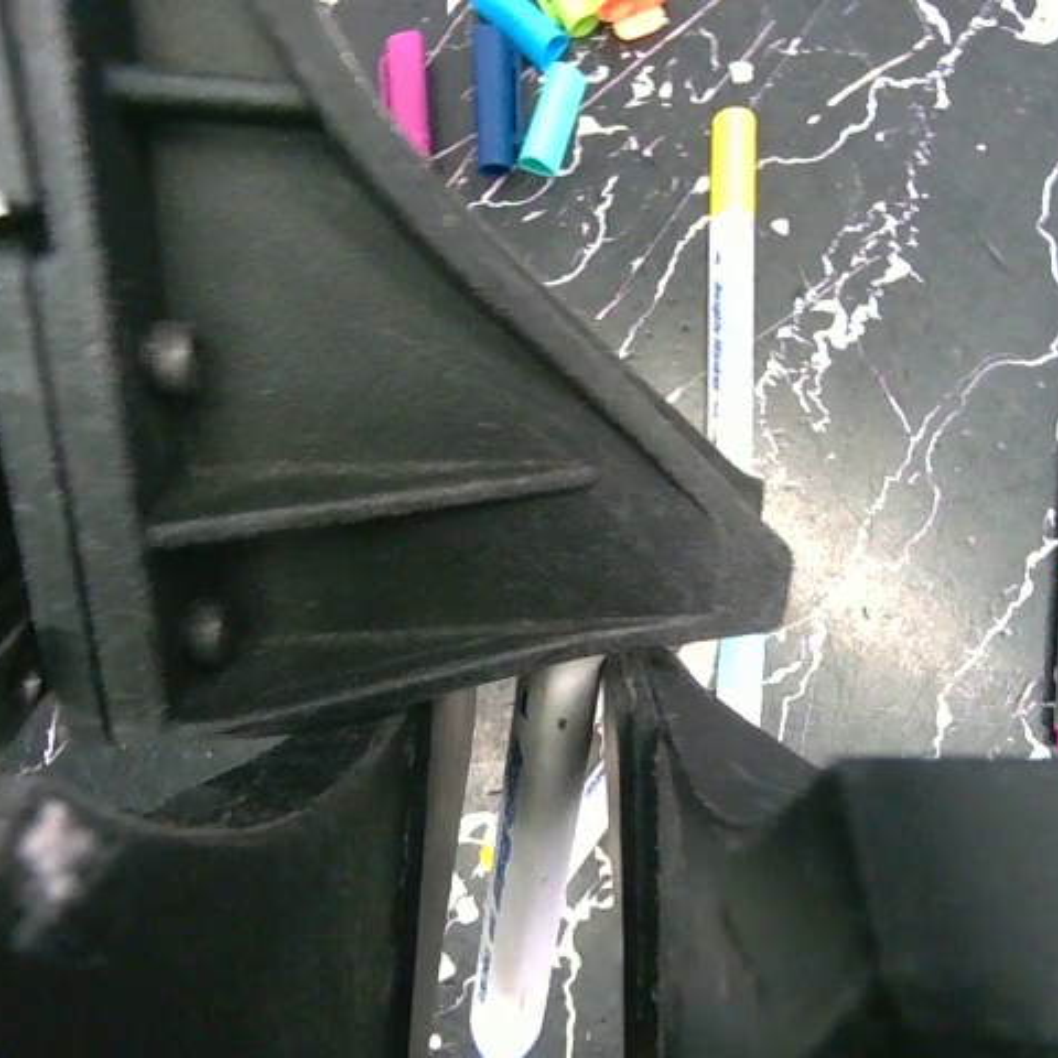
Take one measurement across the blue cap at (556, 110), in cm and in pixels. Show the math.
Real size ≈ 3.3 cm
Edge pixels: (537, 172), (570, 65)
Size in pixels = √((570 - 537)² + (172 - 65)²) = 112 px
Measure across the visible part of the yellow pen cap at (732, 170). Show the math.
Real size ≈ 3.0 cm
Edge pixels: (732, 109), (732, 210)
Size in pixels = 210 - 109 = 101 px
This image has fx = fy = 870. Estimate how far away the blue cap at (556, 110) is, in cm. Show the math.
Depth = focal length × real size / size in pixels = 870 × 3.3 / 112 = 25.6 cm
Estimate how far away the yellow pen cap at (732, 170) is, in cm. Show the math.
Depth = focal length × real size / size in pixels = 870 × 3.0 / 101 = 25.8 cm
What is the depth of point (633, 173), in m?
0.262
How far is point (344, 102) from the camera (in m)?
0.074
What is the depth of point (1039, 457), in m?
0.256
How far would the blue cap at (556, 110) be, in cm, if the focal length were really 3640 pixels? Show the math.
Depth = focal length × real size / size in pixels = 3640 × 3.3 / 112 = 107.2 cm
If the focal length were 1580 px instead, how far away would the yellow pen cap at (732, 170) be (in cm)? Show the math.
Depth = focal length × real size / size in pixels = 1580 × 3.0 / 101 = 46.9 cm
